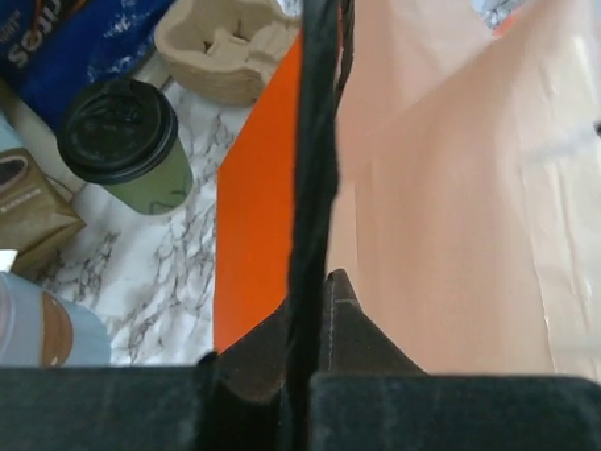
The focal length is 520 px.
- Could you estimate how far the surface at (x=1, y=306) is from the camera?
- about 0.320 m
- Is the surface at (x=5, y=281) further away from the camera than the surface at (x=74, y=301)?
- no
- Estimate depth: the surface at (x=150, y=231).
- about 0.492 m
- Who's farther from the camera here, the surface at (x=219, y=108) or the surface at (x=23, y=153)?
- the surface at (x=219, y=108)
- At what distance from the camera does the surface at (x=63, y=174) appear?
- about 0.494 m
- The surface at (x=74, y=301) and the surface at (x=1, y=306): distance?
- about 0.157 m
